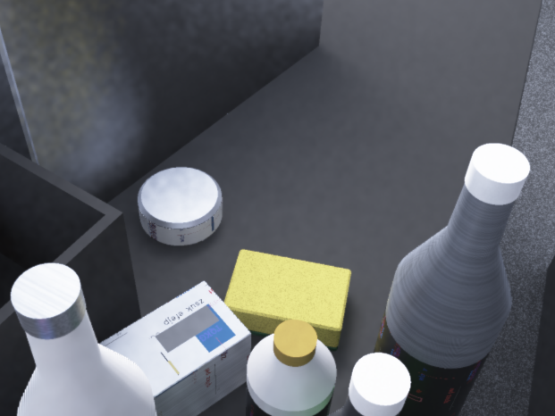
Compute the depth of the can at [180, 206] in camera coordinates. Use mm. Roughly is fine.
709 mm

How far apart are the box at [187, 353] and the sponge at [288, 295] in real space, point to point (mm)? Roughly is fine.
124 mm

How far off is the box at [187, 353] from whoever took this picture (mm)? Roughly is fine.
554 mm

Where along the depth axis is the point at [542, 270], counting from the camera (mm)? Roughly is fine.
1521 mm

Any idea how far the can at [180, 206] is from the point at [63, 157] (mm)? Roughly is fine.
122 mm

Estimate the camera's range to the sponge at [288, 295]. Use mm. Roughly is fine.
642 mm

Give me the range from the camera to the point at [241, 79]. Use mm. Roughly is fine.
847 mm

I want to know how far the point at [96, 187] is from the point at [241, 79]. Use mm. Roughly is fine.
228 mm

